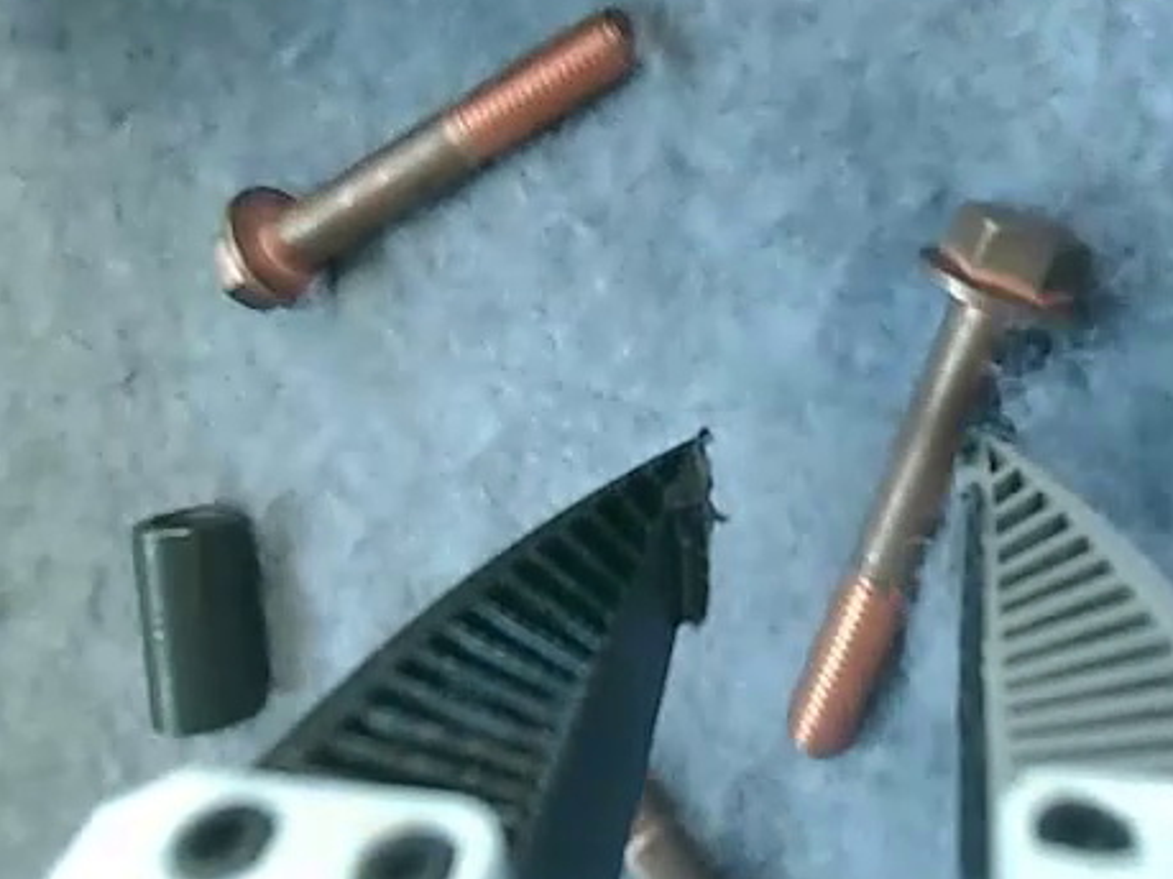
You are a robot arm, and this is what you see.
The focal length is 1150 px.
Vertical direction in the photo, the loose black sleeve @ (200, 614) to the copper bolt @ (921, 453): up.
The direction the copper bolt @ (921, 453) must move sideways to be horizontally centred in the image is left.
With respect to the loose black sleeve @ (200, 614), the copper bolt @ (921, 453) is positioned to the right in the frame.
